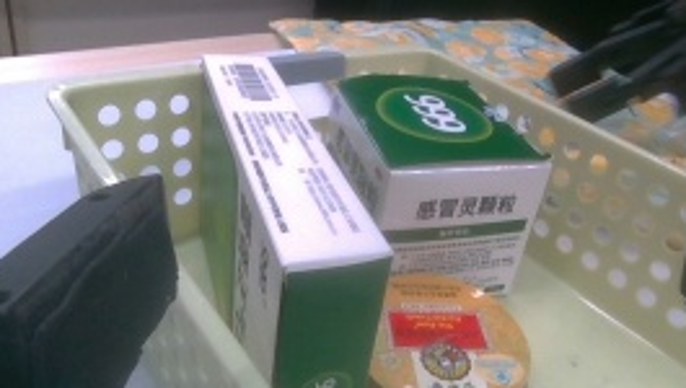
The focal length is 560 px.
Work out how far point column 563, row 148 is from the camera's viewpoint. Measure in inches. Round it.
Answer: Roughly 11 in
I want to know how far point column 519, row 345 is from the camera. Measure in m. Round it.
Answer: Roughly 0.21 m
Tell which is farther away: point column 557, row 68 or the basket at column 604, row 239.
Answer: Point column 557, row 68
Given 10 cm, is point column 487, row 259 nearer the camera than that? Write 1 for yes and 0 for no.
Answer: 0
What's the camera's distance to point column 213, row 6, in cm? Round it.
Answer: Roughly 173 cm
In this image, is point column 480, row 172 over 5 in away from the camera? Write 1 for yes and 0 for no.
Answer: 1
